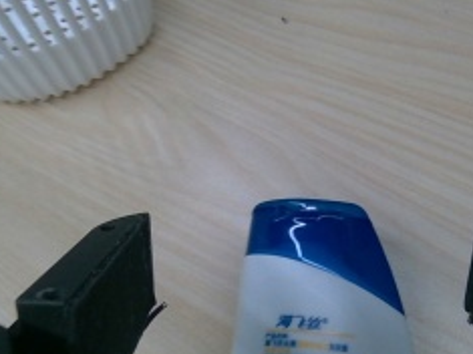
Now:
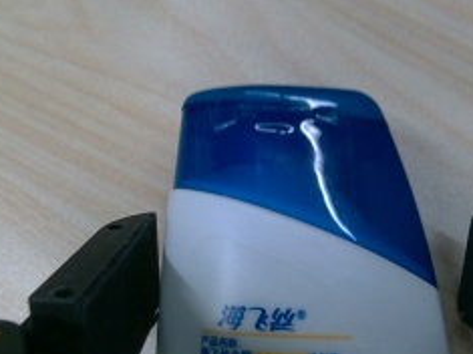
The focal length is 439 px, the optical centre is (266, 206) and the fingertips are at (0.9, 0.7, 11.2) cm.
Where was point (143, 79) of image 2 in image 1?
[216, 200]
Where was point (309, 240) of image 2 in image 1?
[327, 280]
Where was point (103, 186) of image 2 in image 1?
[187, 265]
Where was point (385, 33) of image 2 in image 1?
[371, 177]
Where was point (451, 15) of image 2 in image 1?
[411, 168]
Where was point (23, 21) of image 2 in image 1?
[142, 163]
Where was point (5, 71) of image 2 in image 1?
[127, 192]
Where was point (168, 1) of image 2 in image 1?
[233, 154]
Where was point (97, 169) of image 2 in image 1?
[183, 254]
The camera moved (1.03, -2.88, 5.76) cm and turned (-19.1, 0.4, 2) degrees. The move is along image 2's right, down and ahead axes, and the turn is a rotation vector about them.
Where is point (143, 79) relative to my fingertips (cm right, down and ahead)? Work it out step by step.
Same point in image 1: (216, 200)
Lens distortion: small
Without the rotation = (216, 200) rotated by (19.1, -0.4, -2) degrees = (207, 49)
Shift in x = 207 - 143 = 64 px
Pixels from centre = 207 - 266 = -59 px
Depth = (focal length * move right - pixels from centre * move ahead) / shift = (439 * 1.03 - (-59) * 5.76) / 64 = (452.17 - (-339.84)) / 64 = 792.01 / 64 = 12.4 cm
Right of the camera = (x - centre x) * depth / focal length = (143 - 266) * 12.4 / 439 = -3.5 cm
Down from the camera = (y - centre y) * depth / focal length = (79 - 206) * 12.4 / 439 = -3.6 cm
From the fingertips = (right, down, depth) - fingertips = (-3.5, -3.6, 12.4) - (0.9, 0.7, 11.2) = (-4.4, -4.3, 1.2) cm
Between the fingers? no
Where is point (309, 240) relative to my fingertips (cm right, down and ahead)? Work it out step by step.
Same point in image 1: (327, 280)
Lens distortion: small
Without the rotation = (327, 280) rotated by (19.1, -0.4, -2) degrees = (324, 130)
Shift in y = 130 - 240 = -110 px
Pixels from centre = 130 - 206 = -76 px
Depth = (focal length * move down - pixels from centre * move ahead) / shift = (439 * (-2.88) - (-76) * 5.76) / (-110) = (-1264.32 - (-437.76)) / (-110) = -826.56 / (-110) = 7.5 cm
Right of the camera = (x - centre x) * depth / focal length = (309 - 266) * 7.5 / 439 = 0.7 cm
Down from the camera = (y - centre y) * depth / focal length = (240 - 206) * 7.5 / 439 = 0.6 cm
From the fingertips = (right, down, depth) - fingertips = (0.7, 0.6, 7.5) - (0.9, 0.7, 11.2) = (-0.2, -0.1, -3.7) cm
Between the fingers? maybe
